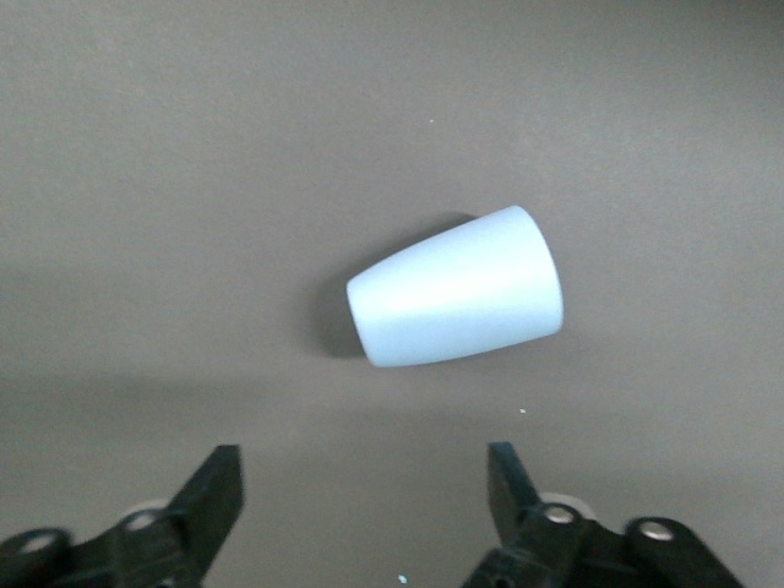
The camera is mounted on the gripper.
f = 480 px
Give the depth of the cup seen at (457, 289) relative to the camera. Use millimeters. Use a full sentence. In this image, the depth of the cup seen at (457, 289) is roughly 241 millimeters.
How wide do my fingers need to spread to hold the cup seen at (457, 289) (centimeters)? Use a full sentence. The breadth of the cup seen at (457, 289) is about 6.9 centimeters.
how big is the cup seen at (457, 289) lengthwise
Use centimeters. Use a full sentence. Based on the photo, the length of the cup seen at (457, 289) is estimated at 10.5 centimeters.
